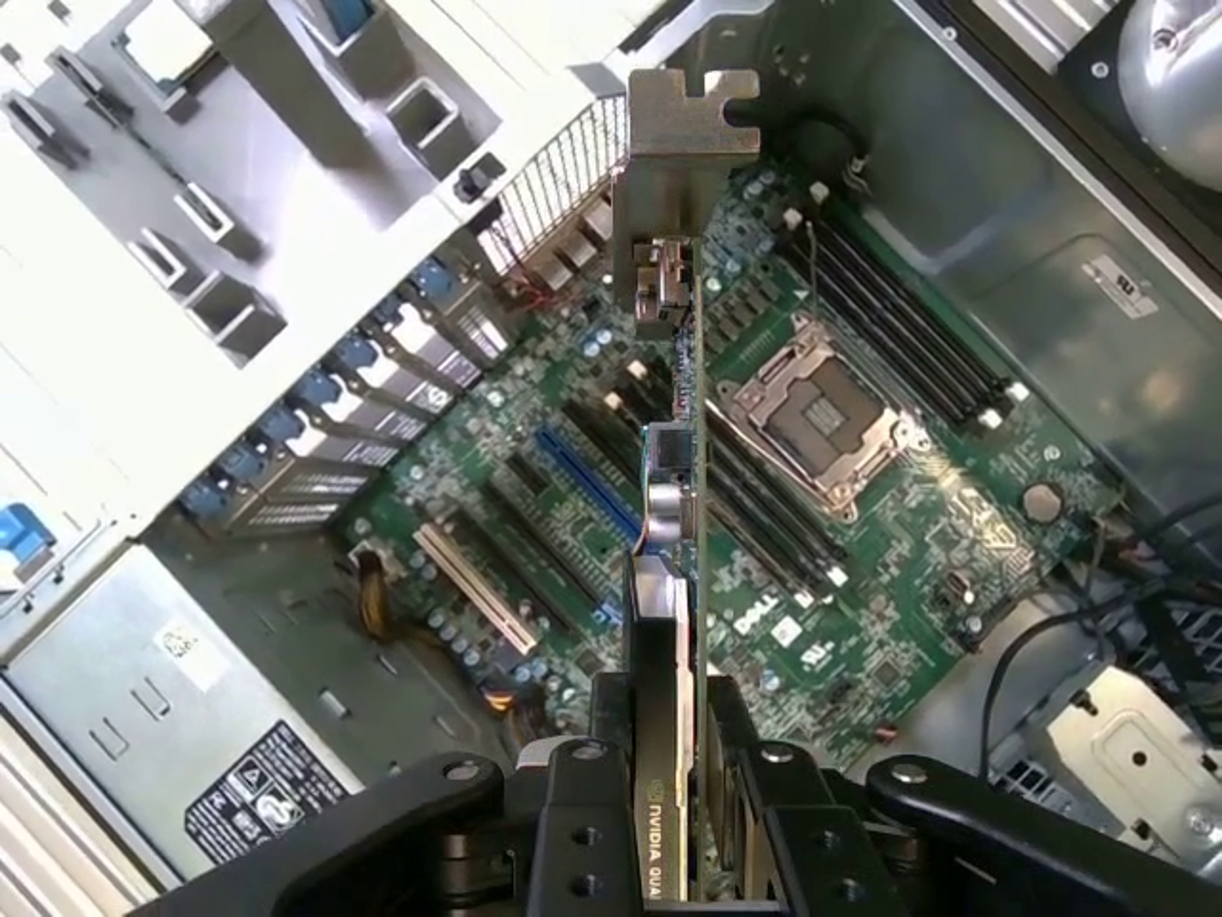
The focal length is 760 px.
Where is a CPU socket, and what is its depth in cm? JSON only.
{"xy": [808, 411], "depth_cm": 40.1}
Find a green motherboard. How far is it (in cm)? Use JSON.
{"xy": [842, 616], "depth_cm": 39.9}
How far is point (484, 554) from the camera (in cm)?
40.1
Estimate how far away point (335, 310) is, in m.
0.261
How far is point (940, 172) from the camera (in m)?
0.328
